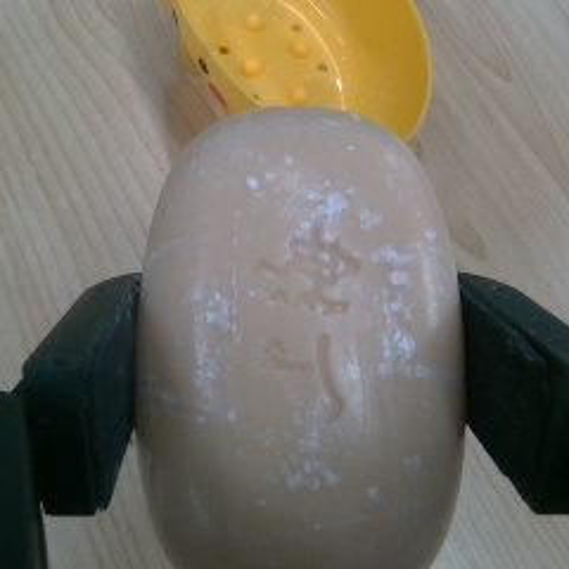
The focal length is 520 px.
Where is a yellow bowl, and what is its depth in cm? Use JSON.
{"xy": [335, 53], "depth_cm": 20.1}
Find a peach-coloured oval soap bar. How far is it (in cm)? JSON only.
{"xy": [302, 413], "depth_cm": 7.3}
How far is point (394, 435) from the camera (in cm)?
7.4
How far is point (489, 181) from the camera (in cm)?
22.2
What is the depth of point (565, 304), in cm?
20.9
